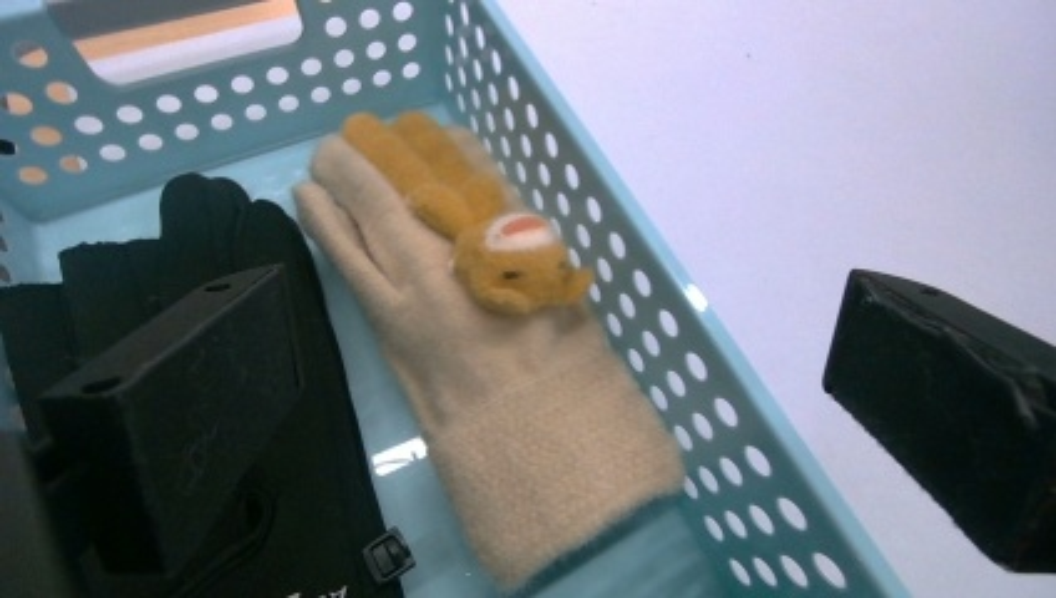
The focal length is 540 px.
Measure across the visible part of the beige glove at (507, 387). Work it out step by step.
Physical span ≈ 15.0 cm
Opposite edges: (382, 177), (596, 534)
Span in pixels = sqrt((596 - 382)^2 + (534 - 177)^2) = 416 px
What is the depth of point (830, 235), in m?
0.272
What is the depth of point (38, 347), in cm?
17.7
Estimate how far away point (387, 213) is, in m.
0.204
